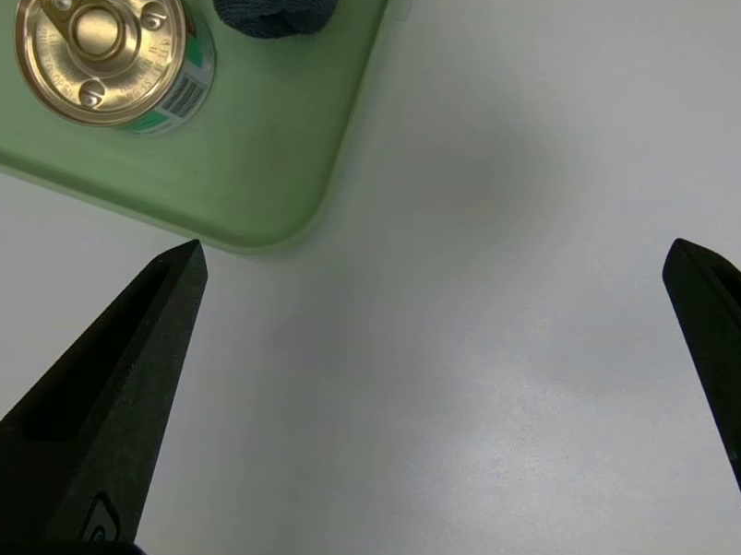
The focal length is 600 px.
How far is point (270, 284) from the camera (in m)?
0.254
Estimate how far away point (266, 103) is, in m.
0.248
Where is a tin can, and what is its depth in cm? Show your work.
Position in the image: (115, 53)
Edges: (16, 41), (211, 41)
Apparent span = 211 − 16 = 195 px
Real span ≈ 7.0 cm
Distance from the camera = focal length × real span / apparent span = 600 × 7.0 / 195 = 21.5 cm
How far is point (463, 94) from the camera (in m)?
0.242
